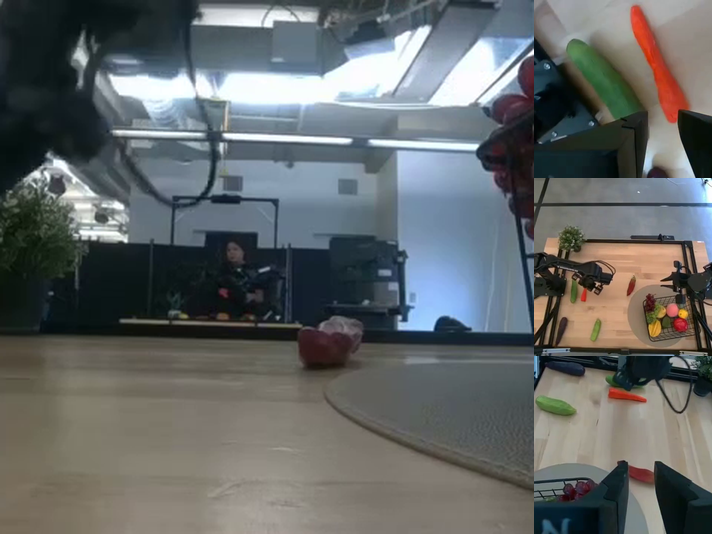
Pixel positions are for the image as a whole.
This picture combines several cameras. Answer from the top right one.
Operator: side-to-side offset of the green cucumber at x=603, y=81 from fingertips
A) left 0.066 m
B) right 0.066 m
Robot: A) left 0.066 m
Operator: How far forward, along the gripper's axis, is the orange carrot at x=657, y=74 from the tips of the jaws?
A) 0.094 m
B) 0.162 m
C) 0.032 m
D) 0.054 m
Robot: A) 0.094 m
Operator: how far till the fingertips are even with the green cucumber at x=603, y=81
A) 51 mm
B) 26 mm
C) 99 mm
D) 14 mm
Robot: C) 99 mm
